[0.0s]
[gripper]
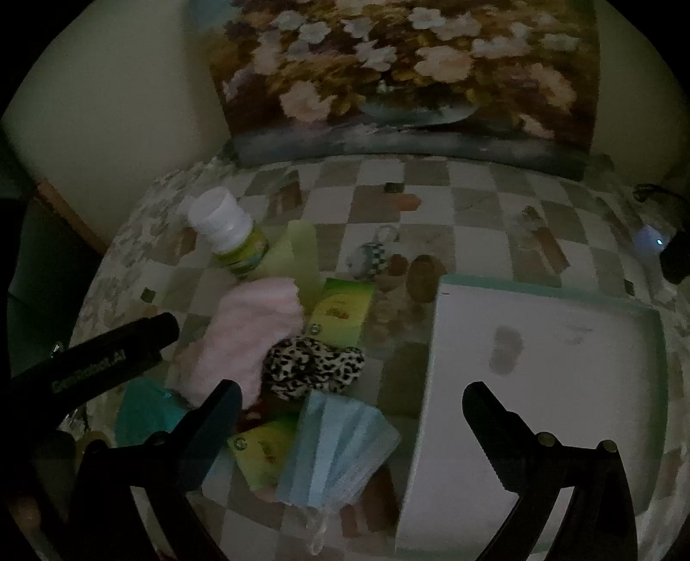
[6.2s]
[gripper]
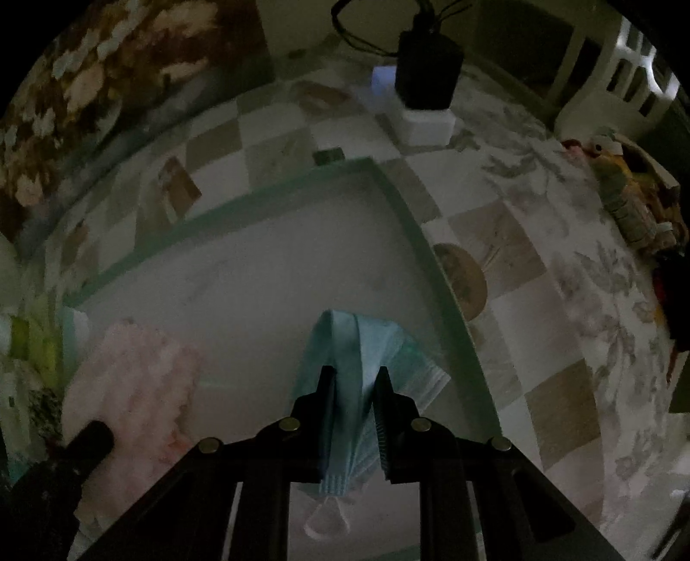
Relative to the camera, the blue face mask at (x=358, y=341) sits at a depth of 0.123 m.
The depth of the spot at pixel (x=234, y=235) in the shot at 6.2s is 0.177 m.
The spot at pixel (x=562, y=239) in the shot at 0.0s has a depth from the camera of 0.243 m.
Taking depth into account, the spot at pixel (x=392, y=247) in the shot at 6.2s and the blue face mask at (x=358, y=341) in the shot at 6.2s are 0.074 m apart.
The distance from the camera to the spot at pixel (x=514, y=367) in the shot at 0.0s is 0.201 m.
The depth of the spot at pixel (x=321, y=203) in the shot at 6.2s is 0.180 m.
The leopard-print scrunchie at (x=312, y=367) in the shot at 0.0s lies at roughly 0.200 m from the camera.
